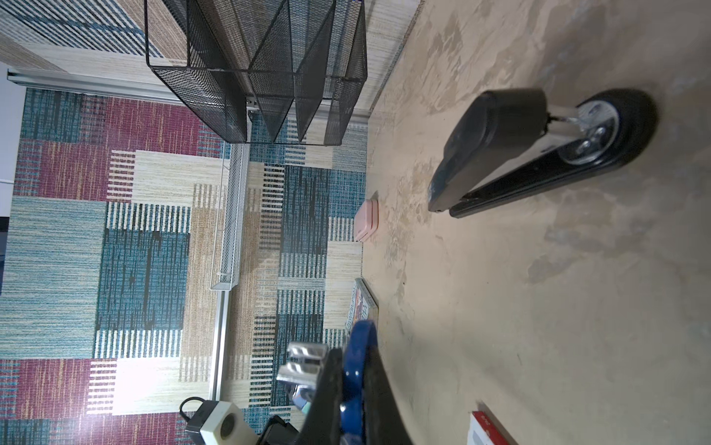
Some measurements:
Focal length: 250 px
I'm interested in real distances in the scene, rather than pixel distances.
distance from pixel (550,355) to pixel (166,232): 86 cm
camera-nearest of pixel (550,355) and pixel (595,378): pixel (595,378)
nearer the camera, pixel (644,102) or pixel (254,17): pixel (644,102)
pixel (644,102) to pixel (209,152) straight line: 85 cm
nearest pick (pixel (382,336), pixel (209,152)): pixel (382,336)
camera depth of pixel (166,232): 71 cm
